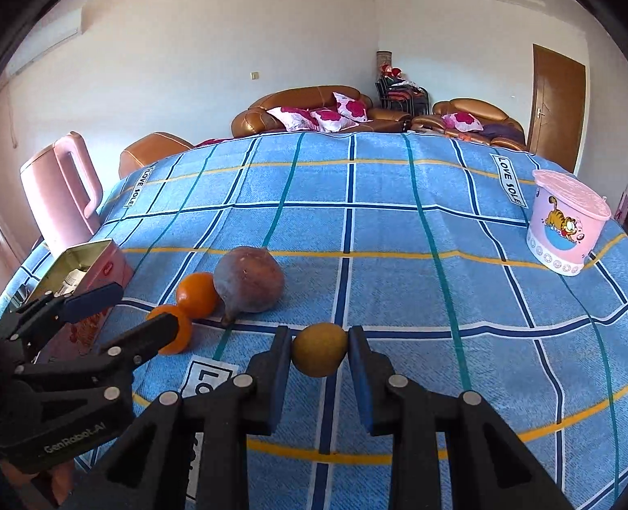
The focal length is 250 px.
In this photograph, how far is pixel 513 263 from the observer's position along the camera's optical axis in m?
0.184

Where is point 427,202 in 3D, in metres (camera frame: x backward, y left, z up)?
(-0.261, -0.130, 0.061)

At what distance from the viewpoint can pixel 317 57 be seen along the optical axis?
2504 millimetres

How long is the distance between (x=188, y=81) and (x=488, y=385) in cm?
268.9

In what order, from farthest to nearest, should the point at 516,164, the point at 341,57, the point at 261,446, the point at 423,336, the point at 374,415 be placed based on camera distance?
the point at 341,57
the point at 516,164
the point at 423,336
the point at 261,446
the point at 374,415

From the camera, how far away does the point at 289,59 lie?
229.8 cm

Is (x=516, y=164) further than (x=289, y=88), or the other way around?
(x=289, y=88)

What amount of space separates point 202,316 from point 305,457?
12.0cm

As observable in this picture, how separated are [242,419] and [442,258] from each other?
0.633 ft

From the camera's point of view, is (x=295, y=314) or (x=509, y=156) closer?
(x=295, y=314)

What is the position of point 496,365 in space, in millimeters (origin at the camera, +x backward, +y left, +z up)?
(-112, -113, -67)

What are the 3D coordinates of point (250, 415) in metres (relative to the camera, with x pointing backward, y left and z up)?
(-0.061, 0.019, -0.048)

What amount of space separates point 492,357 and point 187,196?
395 millimetres

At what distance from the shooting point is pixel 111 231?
12.74 inches

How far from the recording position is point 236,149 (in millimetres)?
364

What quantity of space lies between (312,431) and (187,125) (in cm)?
256.9

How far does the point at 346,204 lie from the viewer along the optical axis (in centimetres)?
27.1

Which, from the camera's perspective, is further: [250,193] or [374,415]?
[250,193]

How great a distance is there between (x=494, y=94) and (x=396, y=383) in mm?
4169

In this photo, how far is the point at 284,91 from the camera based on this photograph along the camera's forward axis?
233.5 centimetres

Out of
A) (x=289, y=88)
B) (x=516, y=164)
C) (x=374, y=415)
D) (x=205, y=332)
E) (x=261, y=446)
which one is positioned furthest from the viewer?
(x=289, y=88)

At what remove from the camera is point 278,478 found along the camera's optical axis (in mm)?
87

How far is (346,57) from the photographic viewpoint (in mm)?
2790
